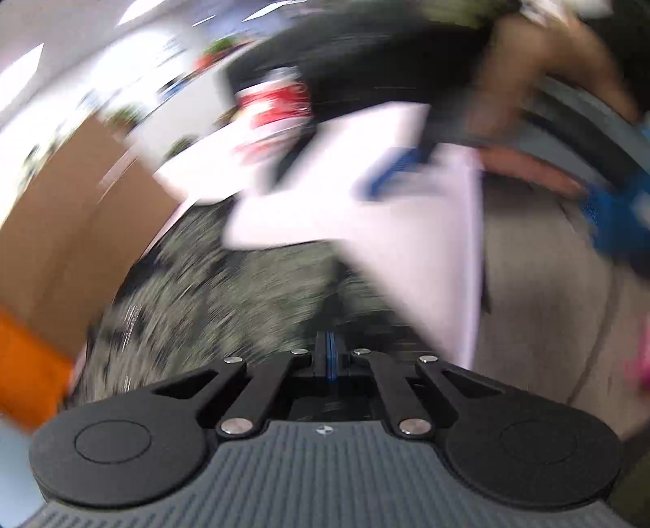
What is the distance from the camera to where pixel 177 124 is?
2917mm

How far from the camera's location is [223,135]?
2.740 feet

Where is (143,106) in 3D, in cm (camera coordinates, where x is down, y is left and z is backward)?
(-220.4, 245.8, -309.8)

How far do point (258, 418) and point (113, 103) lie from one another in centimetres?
453.0

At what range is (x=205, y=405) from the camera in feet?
0.23

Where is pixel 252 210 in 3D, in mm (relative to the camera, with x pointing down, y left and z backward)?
(-77, 94, -382)

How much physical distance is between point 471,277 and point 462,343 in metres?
0.05

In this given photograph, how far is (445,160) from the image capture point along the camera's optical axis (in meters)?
0.26

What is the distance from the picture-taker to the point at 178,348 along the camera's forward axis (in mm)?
276

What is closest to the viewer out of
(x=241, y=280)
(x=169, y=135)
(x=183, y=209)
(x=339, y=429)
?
(x=339, y=429)

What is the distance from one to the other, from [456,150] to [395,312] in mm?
186

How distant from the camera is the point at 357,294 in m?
0.21

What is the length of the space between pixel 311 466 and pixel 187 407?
0.04m

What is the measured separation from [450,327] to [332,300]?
3.48 inches

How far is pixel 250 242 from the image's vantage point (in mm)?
331

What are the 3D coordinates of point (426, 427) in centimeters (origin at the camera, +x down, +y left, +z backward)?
(3.7, -2.4, -6.1)

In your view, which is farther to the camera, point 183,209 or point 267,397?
point 183,209

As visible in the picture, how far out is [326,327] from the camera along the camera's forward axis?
208 millimetres

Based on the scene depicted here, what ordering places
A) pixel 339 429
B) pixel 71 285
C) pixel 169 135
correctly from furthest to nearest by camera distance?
pixel 169 135, pixel 71 285, pixel 339 429

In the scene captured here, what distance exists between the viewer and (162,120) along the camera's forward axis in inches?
110.83

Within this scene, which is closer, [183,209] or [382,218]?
[382,218]

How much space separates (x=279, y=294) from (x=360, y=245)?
7.9 centimetres

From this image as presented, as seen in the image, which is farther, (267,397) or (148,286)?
(148,286)
